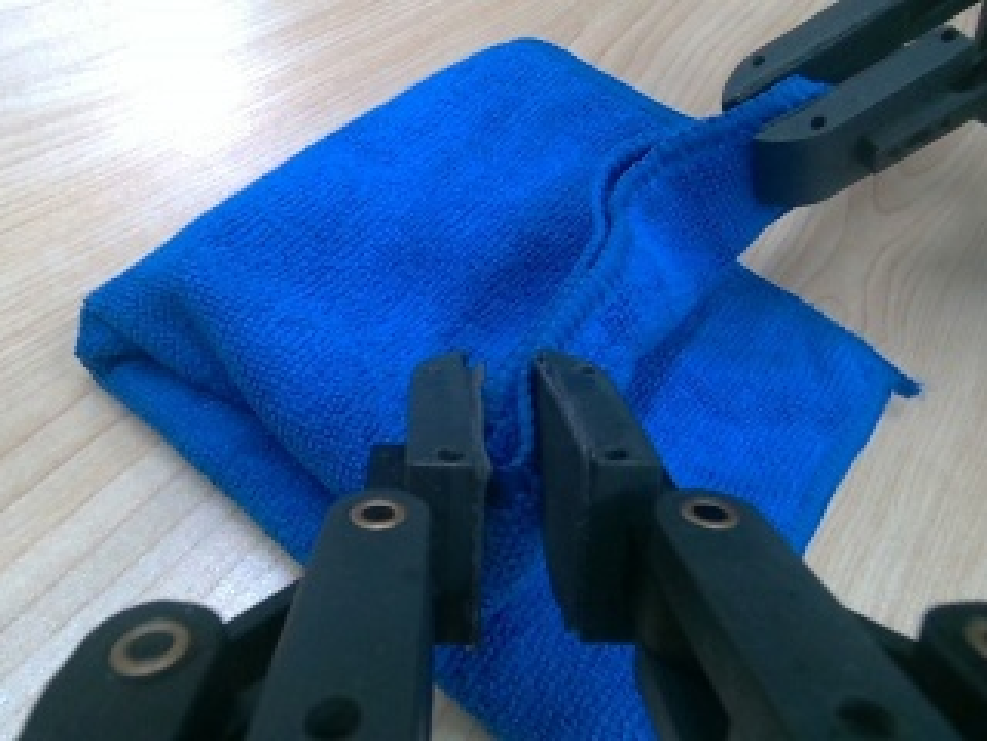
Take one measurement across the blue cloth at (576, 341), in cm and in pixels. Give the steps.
Real size ≈ 15.2 cm
Opposite edges: (339, 132), (804, 542)
Size in pixels = √((804 - 339)² + (542 - 132)²) = 620 px
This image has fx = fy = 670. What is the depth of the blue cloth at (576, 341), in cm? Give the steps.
Distance = focal length · real size / size in pixels = 670 · 15.2 / 620 = 16.4 cm
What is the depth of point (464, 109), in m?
0.190
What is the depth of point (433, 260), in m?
0.157
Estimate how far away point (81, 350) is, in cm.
15.0
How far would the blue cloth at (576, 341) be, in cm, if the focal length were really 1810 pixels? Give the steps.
Distance = focal length · real size / size in pixels = 1810 · 15.2 / 620 = 44.4 cm
